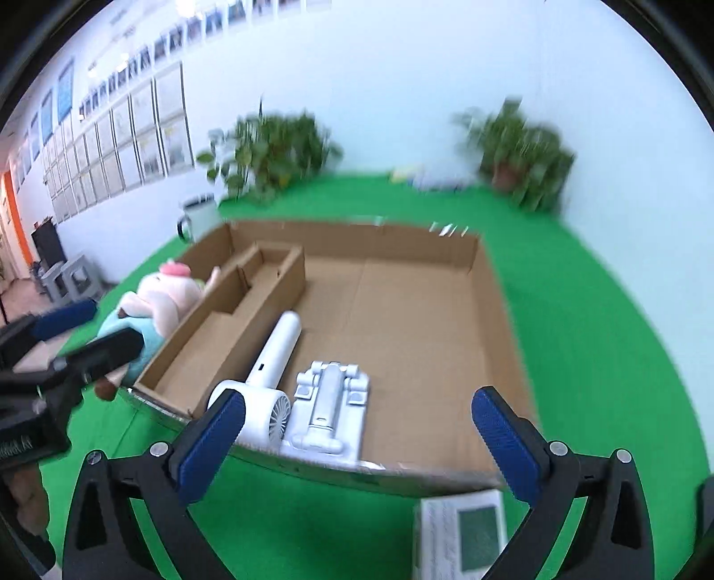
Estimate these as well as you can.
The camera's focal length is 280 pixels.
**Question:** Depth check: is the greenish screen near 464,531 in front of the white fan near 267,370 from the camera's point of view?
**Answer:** yep

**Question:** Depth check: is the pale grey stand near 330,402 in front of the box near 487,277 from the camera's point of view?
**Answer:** yep

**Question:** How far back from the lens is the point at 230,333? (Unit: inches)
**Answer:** It's roughly 11.6 in from the lens.

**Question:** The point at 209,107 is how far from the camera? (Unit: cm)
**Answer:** It's roughly 108.1 cm from the lens.

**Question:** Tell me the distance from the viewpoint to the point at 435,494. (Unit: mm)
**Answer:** 189 mm or so.

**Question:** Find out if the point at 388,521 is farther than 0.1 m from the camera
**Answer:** yep

